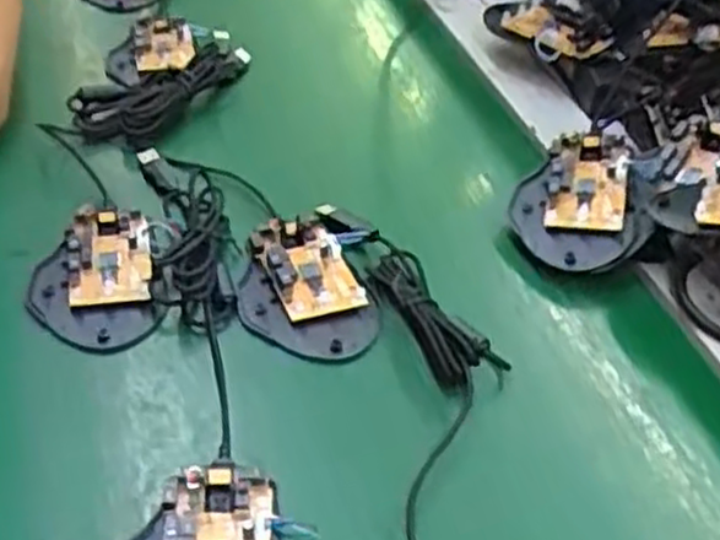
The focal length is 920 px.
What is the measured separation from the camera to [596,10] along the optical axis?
2.266 ft

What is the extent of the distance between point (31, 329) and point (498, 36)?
431mm

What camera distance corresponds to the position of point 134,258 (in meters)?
0.511

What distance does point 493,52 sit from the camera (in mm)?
743

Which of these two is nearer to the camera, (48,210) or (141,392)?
(141,392)

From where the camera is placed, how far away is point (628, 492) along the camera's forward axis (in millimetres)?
431

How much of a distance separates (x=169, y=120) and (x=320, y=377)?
25.1cm

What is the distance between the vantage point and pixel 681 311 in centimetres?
52.6

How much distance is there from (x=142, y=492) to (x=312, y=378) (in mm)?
105

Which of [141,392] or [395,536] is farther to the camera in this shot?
[141,392]

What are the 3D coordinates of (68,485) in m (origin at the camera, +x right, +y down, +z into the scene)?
(-0.133, 0.098, 0.412)

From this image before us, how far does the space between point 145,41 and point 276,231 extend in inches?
10.02

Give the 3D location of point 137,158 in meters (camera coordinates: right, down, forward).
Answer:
(-0.145, -0.072, 0.594)

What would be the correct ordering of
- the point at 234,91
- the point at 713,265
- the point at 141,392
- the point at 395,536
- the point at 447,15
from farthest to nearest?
the point at 447,15 → the point at 234,91 → the point at 713,265 → the point at 141,392 → the point at 395,536

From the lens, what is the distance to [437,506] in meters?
0.420

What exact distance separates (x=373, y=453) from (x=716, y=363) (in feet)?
0.647

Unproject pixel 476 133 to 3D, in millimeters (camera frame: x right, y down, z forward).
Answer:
(200, -236, 1616)

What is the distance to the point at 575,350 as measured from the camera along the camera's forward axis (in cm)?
50.0

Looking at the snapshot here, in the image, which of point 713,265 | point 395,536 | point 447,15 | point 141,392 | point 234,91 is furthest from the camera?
point 447,15

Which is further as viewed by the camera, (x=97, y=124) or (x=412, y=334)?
(x=97, y=124)

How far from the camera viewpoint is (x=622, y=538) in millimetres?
412

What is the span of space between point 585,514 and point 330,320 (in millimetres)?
161

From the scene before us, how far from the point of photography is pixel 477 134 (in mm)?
1618
